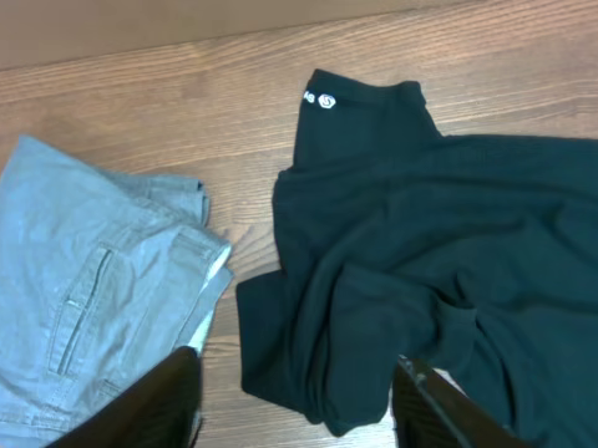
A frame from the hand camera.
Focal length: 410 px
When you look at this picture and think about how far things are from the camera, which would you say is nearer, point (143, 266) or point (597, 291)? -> Point (143, 266).
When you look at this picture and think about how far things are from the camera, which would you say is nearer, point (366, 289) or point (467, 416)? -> Point (467, 416).
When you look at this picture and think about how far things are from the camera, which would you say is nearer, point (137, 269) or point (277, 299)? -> Point (137, 269).
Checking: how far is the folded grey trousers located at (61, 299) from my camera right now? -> Approximately 394 mm.
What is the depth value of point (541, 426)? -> Approximately 429 mm.
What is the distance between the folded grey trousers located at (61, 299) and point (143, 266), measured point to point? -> Approximately 89 mm.
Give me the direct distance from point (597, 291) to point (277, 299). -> Approximately 363 mm.
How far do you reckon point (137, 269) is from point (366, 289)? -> Approximately 240 mm.
